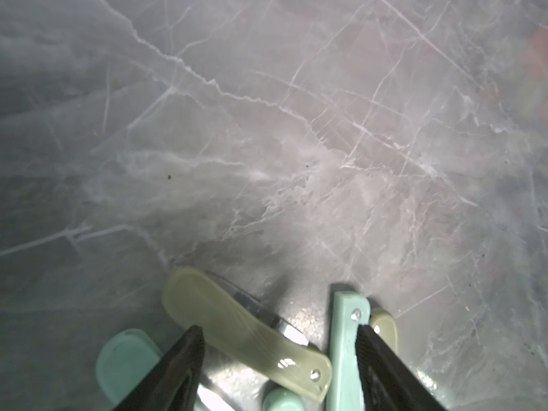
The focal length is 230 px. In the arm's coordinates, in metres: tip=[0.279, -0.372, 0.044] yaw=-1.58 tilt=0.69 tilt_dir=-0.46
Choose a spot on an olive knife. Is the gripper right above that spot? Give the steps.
Olive knife: pixel (222, 317)
Where the gripper would land: (265, 315)
Gap right in the picture ≈ -0.023 m
Gap up in the picture ≈ 0.002 m
Picture right, in the arm's axes = (cos(yaw), sin(yaw)) = (cos(-1.58), sin(-1.58)) = (-0.009, -1.000)
Picture up, in the arm's axes = (-sin(yaw), cos(yaw)) = (1.000, -0.009)
Move = gap right × picture right + gap up × picture up = -0.023 × (-0.009, -1.000) + 0.002 × (1.000, -0.009) = (0.002, 0.023) m
Target = tip + move = (0.279, -0.372) + (0.002, 0.023) = (0.281, -0.349) m
Length of the move = √(0.002² + 0.023²) = 0.023 m
Lined up (within 0.02 m)? 0.023 ≥ 0.02, so no
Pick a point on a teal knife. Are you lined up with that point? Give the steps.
Teal knife: pixel (343, 341)
Where the gripper would land: (265, 315)
Gap right in the picture ≈ 0.045 m
Gap up in the picture ≈ -0.017 m
Picture right, in the arm's axes = (cos(yaw), sin(yaw)) = (cos(-1.58), sin(-1.58)) = (-0.009, -1.000)
Picture up, in the arm's axes = (-sin(yaw), cos(yaw)) = (1.000, -0.009)
Move = gap right × picture right + gap up × picture up = 0.045 × (-0.009, -1.000) + (-0.017) × (1.000, -0.009) = (-0.017, -0.045) m
Target = tip + move = (0.279, -0.372) + (-0.017, -0.045) = (0.262, -0.417) m
Length of the move = √((-0.017)² + (-0.045)²) = 0.048 m
Lined up (within 0.02 m)? 0.048 ≥ 0.02, so no
